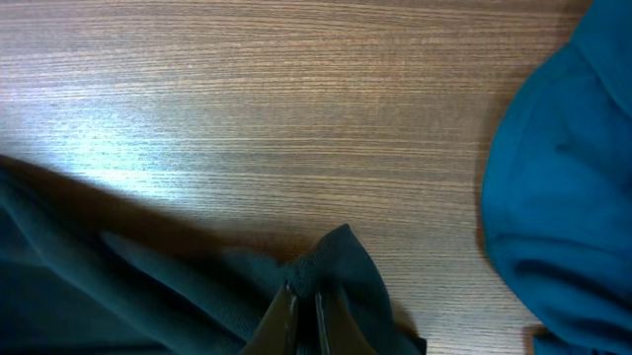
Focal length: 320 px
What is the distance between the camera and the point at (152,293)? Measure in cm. 22.8cm
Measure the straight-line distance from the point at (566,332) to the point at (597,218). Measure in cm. 7.4cm
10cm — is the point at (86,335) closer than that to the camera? No
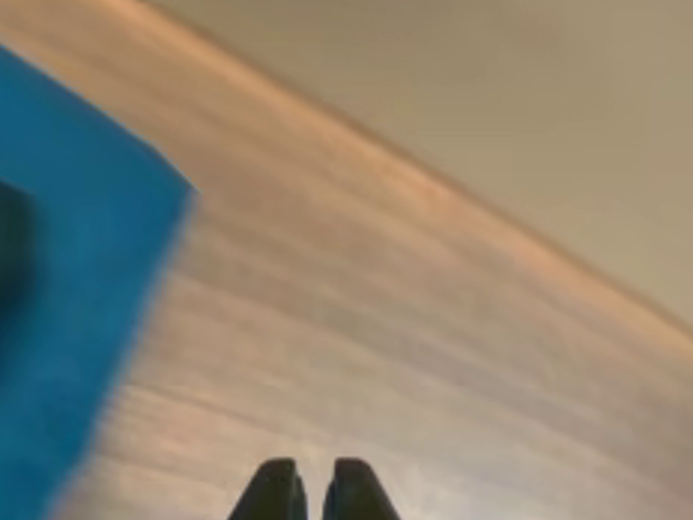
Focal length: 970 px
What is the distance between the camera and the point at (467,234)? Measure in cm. 48.8cm
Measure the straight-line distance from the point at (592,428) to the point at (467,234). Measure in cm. 12.8cm
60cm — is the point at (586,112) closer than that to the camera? Yes
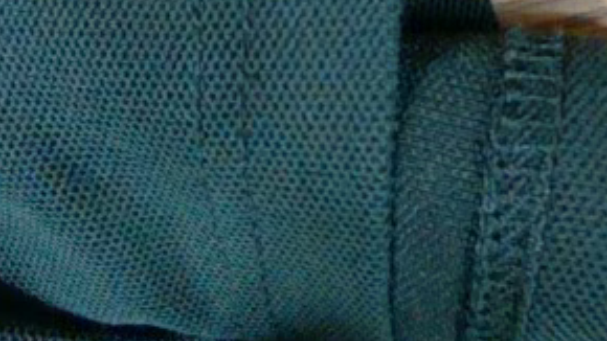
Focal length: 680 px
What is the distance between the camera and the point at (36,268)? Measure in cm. 8.6cm
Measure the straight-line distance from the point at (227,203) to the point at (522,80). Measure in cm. 3.2cm
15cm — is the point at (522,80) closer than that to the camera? Yes
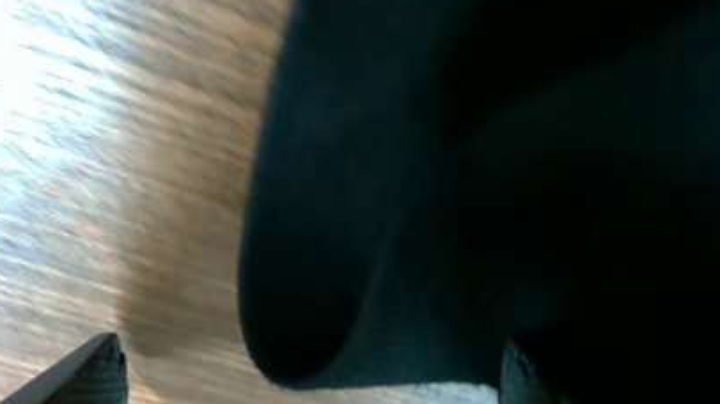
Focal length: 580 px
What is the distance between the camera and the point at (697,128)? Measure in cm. 7.7cm
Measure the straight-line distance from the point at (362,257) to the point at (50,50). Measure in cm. 5.1cm
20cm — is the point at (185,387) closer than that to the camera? Yes
